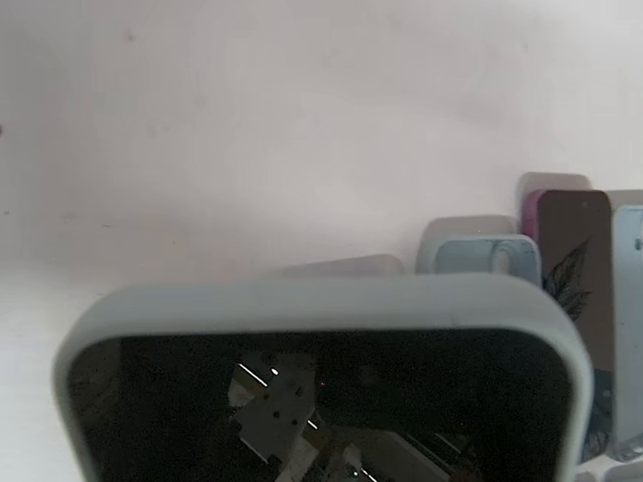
Quick check: how far is pixel (x=407, y=121) from the table at (x=1, y=60) (cm)? Answer in a sentence.
It comes to 15.5cm.
Quick check: how far is pixel (x=258, y=242) from pixel (x=620, y=392) (cm)? Answer in a sentence.
It comes to 26.2cm.
Quick check: how far is pixel (x=637, y=463) from pixel (x=238, y=229) (cm)? Answer in a sentence.
It comes to 31.3cm.
